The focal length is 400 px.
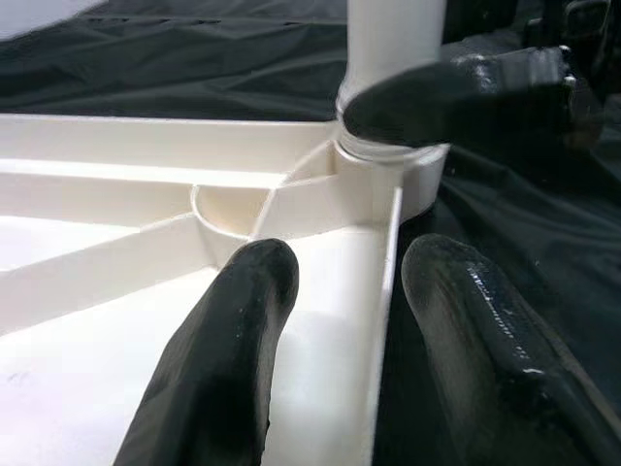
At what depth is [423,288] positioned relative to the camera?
0.279ft

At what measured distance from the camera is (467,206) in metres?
0.209

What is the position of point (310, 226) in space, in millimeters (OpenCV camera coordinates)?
(-2, -2, 197)

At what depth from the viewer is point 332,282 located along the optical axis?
6.96 inches

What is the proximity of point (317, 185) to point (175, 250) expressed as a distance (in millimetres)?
73

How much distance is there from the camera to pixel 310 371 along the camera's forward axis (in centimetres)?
14.6

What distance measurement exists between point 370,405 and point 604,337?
107 millimetres

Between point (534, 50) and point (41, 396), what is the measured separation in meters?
0.215

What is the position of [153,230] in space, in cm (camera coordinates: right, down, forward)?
(-7.2, 0.0, 17.5)

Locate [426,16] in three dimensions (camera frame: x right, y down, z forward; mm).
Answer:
(39, -75, 134)

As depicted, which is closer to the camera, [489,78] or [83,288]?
[489,78]

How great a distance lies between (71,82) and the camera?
38.9 cm

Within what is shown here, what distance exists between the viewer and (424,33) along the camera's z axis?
13.8 cm

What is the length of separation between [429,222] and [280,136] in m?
0.091

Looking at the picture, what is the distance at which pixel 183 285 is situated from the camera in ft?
0.596

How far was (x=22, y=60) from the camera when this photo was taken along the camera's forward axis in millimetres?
451

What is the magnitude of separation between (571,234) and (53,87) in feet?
1.498

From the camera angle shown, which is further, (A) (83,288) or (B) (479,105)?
(A) (83,288)

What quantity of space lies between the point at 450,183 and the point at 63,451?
21.2cm

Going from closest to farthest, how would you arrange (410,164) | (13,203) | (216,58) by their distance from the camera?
1. (410,164)
2. (13,203)
3. (216,58)

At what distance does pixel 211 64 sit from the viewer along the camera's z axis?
377mm

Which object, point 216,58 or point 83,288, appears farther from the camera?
point 216,58

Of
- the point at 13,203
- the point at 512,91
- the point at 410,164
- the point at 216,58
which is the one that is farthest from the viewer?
the point at 216,58
